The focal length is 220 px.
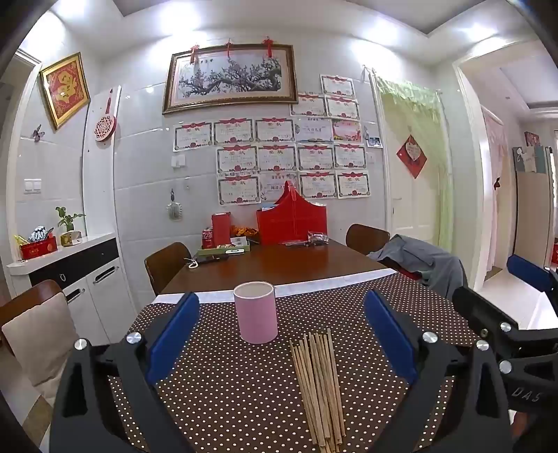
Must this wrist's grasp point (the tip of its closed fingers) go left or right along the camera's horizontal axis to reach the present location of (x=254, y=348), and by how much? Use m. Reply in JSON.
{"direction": "left", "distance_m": 0.054}

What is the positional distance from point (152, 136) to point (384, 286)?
1704mm

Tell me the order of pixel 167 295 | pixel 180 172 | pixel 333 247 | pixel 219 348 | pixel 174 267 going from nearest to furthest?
pixel 219 348, pixel 167 295, pixel 174 267, pixel 333 247, pixel 180 172

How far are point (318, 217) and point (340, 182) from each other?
1.403 ft

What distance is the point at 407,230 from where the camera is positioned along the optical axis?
1.802 m

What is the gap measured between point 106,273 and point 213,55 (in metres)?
1.847

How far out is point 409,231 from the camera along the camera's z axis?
181.1cm

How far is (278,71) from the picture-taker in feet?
4.475

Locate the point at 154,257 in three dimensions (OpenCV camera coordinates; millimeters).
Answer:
(-596, 116, 886)

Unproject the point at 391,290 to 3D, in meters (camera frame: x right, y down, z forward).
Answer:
(0.338, 0.176, 0.575)

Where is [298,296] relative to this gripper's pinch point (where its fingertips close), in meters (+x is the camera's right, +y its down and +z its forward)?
(0.053, 0.153, 0.492)

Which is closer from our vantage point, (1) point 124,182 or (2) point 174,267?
(2) point 174,267

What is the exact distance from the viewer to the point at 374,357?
31.8 cm

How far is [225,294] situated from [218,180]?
3.203 feet

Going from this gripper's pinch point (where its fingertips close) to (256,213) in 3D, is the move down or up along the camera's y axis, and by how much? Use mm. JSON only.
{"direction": "up", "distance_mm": 161}

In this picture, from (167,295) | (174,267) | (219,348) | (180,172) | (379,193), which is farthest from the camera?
(379,193)

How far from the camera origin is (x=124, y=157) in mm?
1258

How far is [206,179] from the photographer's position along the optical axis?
140.1 cm

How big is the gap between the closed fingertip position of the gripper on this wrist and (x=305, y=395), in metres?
0.245

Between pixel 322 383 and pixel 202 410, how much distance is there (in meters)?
0.190

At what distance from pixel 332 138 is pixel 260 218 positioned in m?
0.862

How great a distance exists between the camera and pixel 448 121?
1715 mm

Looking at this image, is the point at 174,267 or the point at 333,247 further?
the point at 333,247

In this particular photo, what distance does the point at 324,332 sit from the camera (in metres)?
0.431

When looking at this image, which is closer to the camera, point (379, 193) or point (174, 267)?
point (174, 267)

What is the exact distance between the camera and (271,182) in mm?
1476

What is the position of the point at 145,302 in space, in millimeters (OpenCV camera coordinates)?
(-1096, 562, 1431)
